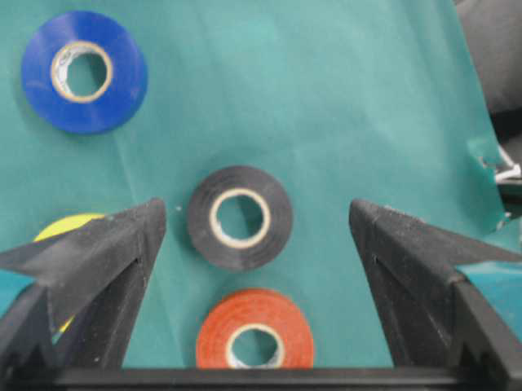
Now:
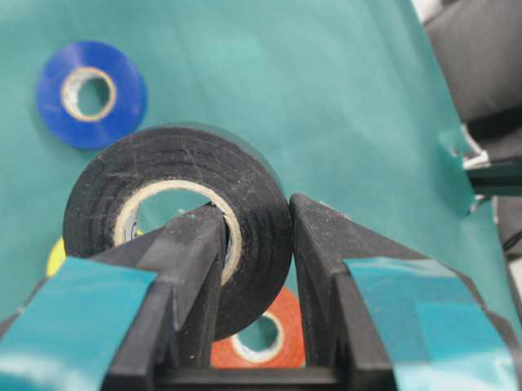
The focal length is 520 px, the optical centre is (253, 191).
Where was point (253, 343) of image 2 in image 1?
[247, 357]
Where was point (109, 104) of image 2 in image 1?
[104, 85]
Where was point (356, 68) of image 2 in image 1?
[382, 62]
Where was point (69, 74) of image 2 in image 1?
[61, 47]
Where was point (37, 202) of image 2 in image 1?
[17, 190]
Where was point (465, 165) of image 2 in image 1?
[496, 179]
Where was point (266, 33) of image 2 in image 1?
[285, 16]
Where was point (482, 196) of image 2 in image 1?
[510, 214]
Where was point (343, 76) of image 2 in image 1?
[368, 71]
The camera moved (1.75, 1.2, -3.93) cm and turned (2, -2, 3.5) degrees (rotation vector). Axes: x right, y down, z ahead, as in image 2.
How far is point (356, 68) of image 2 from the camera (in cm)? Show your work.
Match in image 1: (382, 62)
Lens distortion: small
Without the rotation = (382, 62) rotated by (-2, 2, -3.5) degrees = (393, 72)
Parallax in x = 393 - 356 = 37 px
Pixels from centre = 393 - 253 = 140 px
Depth = (focal length * move right - pixels from centre * move ahead) / parallax = (520 * 1.75 - 140 * (-3.93)) / 37 = (910 - (-550.2)) / 37 = 1460.2 / 37 = 39.5 cm
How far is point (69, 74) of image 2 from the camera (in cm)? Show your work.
Match in image 1: (61, 47)
Lens distortion: small
Without the rotation = (61, 47) rotated by (-2, 2, -3.5) degrees = (75, 79)
Parallax in x = 75 - 69 = 6 px, too small to triangulate
Estimated depth ≈ 37.4 cm
